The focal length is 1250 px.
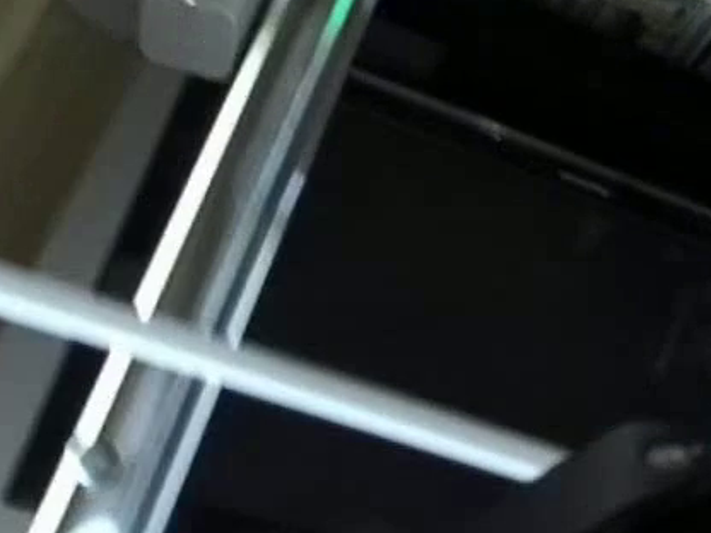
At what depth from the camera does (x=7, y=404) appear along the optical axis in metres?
1.47

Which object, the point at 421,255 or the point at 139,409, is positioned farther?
the point at 421,255

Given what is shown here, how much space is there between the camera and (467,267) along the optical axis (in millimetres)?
1594

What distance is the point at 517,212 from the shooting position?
163.7 cm

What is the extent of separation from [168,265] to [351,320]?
1.21m

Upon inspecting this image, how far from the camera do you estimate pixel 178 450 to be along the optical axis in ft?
1.04

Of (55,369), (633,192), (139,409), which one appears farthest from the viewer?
(633,192)

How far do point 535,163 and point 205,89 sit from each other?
1.401 ft

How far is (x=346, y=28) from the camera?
1.204 feet

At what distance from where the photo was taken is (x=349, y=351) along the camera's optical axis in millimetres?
1526

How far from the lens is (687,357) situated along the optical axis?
163.8 centimetres

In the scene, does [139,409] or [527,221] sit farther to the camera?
[527,221]

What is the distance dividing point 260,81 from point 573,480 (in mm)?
252

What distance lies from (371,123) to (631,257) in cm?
38.5

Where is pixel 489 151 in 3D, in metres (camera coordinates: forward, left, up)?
(1.659, -0.176, 0.152)

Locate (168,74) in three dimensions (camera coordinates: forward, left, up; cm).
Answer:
(161.0, 21.8, 23.5)

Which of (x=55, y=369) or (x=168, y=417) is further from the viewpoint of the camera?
(x=55, y=369)

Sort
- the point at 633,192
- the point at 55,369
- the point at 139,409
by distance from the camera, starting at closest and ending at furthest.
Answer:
the point at 139,409
the point at 55,369
the point at 633,192

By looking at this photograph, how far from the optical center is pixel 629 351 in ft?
5.30

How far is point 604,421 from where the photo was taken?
1576 mm

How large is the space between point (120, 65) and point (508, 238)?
509mm

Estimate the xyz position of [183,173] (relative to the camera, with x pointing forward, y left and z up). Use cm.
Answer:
(155.6, 19.3, 11.0)

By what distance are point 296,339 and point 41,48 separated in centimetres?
41.6
